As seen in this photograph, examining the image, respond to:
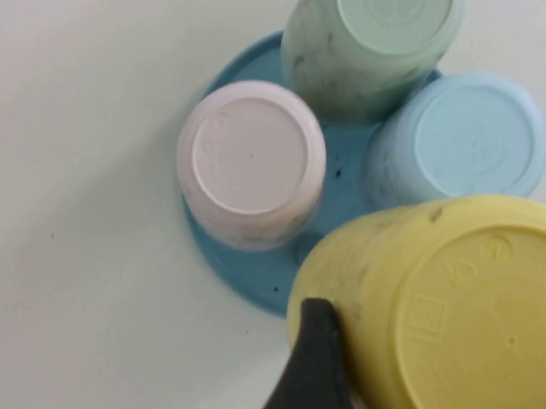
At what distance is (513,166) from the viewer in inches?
8.17

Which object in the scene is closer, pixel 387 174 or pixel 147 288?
pixel 387 174

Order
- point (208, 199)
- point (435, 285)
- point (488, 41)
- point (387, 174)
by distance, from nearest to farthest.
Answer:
point (435, 285)
point (208, 199)
point (387, 174)
point (488, 41)

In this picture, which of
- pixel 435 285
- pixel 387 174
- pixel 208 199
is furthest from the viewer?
pixel 387 174

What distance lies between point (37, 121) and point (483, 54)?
310mm

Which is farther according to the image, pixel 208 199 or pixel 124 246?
pixel 124 246

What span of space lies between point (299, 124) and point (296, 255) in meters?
0.162

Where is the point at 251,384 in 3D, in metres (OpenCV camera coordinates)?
(-0.013, 0.118, 0.352)

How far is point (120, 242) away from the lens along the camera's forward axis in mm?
357

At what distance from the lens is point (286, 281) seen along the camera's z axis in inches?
13.82

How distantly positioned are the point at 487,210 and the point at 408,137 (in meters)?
0.121

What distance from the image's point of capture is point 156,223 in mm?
357

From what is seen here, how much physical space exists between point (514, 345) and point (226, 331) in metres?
0.276

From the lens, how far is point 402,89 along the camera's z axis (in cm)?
22.5

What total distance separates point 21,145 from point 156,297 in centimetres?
14.1

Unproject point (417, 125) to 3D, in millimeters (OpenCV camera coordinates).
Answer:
(60, -35, 211)

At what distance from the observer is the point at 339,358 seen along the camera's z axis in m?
0.087

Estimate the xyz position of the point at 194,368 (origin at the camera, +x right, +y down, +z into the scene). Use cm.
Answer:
(-5.1, 10.8, 35.3)

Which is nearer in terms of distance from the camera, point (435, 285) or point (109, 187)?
point (435, 285)

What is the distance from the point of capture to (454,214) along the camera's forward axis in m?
0.099

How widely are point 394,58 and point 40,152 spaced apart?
259 mm

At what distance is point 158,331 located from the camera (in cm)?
35.5

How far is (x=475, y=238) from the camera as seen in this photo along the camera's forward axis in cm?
9.6
